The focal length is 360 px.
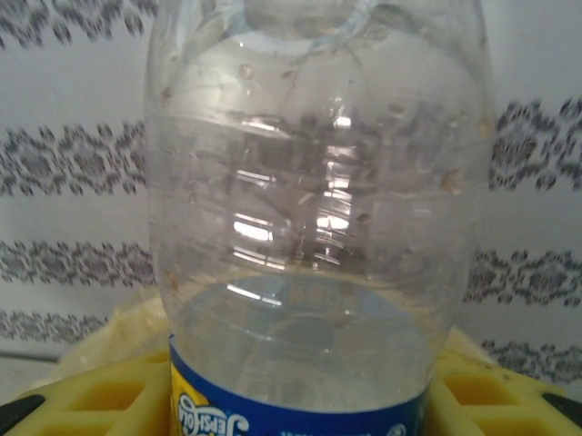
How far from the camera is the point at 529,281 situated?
1.089 feet

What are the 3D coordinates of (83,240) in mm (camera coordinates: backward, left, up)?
(-397, 233, -21)

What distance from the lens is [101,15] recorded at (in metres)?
0.251

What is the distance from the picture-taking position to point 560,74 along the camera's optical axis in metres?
0.227

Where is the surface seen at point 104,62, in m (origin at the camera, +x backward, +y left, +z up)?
(-0.272, 0.144, 0.123)

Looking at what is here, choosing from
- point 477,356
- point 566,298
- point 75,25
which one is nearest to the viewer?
point 477,356

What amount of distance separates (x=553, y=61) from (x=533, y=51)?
0.049 ft

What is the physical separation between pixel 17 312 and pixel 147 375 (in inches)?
22.77

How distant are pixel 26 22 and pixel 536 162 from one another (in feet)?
1.285

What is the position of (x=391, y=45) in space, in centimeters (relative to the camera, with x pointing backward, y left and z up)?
(-22.9, -6.5, 11.4)

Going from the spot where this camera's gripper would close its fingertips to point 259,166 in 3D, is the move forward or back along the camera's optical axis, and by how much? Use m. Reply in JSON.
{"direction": "forward", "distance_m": 0.105}

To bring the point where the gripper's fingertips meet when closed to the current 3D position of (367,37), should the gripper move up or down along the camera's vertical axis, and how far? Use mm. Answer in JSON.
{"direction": "up", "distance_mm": 154}

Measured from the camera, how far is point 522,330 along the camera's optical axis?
0.372 metres

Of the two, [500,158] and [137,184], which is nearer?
[500,158]

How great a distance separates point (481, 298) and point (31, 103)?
0.452 m

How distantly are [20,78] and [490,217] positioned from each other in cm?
40.6

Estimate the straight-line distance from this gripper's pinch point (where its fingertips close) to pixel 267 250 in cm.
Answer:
12.4

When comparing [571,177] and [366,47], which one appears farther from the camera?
[571,177]

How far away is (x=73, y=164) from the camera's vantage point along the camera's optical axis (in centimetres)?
33.6

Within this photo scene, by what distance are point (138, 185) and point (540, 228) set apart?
0.359 metres

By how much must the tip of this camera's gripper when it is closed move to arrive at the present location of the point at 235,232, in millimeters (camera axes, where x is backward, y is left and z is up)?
(-119, 33, 29)

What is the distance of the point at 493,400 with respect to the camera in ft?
0.228

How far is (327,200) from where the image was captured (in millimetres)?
204

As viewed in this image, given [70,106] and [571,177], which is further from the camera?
[70,106]

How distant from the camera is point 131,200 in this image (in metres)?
0.351

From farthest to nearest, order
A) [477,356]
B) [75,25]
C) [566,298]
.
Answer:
[566,298], [75,25], [477,356]

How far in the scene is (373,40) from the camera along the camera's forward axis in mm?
229
